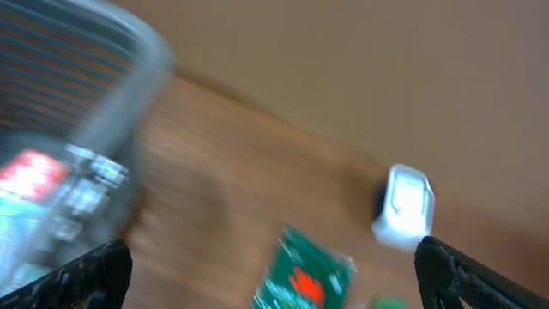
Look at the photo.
Of the red packet at pixel (33, 174) or the green packet at pixel (310, 277), which would a right-moving sweep hit last? the green packet
If the photo is rotated 180 degrees, on which side of the green packet at pixel (310, 277) does the red packet at pixel (33, 174) appear, right or left? right
